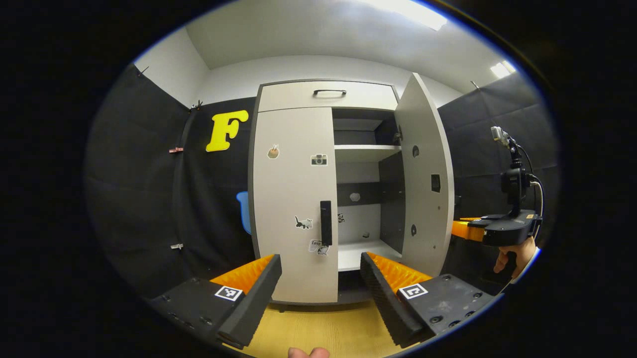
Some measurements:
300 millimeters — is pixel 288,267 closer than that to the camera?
nope
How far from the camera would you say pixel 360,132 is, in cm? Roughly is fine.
74
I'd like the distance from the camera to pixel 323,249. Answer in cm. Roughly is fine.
45
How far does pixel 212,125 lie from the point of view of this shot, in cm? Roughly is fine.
86
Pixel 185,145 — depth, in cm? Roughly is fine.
81
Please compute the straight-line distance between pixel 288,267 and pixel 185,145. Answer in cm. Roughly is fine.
109
